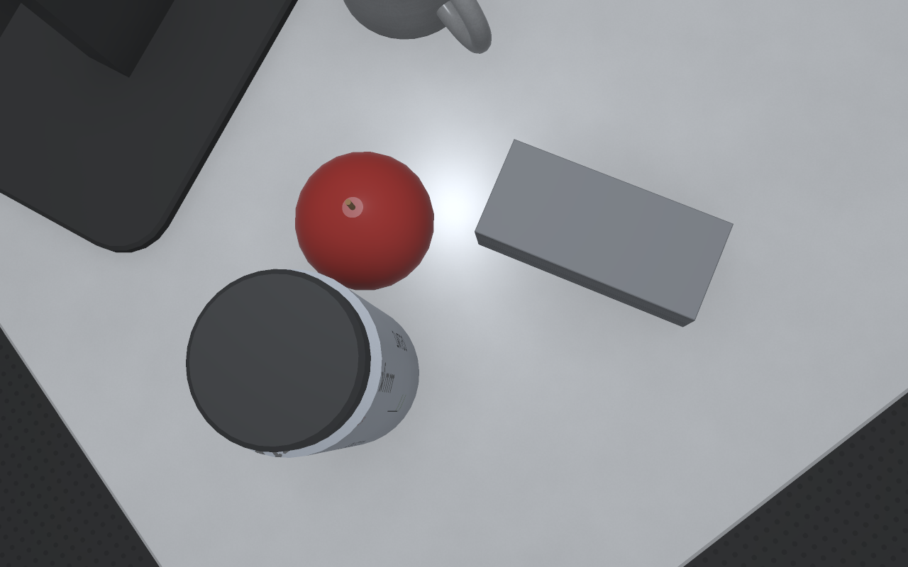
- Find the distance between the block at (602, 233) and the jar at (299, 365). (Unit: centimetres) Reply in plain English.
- About 16.5 centimetres.
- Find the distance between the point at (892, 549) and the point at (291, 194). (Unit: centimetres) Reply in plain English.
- About 99.6 centimetres.
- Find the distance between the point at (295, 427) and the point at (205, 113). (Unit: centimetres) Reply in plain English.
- About 21.6 centimetres.
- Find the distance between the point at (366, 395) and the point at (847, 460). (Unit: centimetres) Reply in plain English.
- About 100.3 centimetres.
